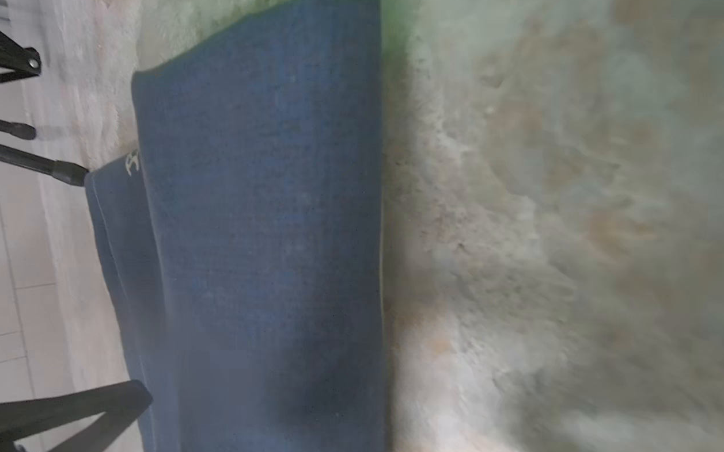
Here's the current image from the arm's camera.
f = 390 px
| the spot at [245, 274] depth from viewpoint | 11.3 cm |
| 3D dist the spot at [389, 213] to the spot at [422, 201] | 1.2 cm |
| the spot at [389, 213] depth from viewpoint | 12.5 cm |
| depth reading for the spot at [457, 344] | 11.2 cm |
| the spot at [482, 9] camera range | 10.3 cm |
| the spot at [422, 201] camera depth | 11.7 cm |
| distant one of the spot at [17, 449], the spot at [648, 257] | the spot at [17, 449] |
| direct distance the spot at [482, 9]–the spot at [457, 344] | 8.1 cm |
